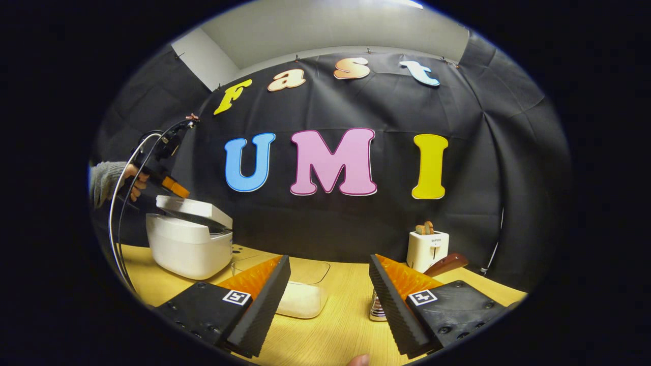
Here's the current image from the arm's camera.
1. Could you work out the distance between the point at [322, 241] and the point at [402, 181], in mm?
Just about 465 millimetres.
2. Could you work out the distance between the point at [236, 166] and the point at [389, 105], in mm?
Just about 837 millimetres.
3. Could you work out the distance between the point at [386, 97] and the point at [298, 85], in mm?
Just about 497 millimetres.
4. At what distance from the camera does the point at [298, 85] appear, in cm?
Somewhere near 74.6 centimetres.
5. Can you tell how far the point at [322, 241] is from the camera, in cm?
70.9 centimetres.
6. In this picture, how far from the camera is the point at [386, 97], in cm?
That's 64.2 centimetres.
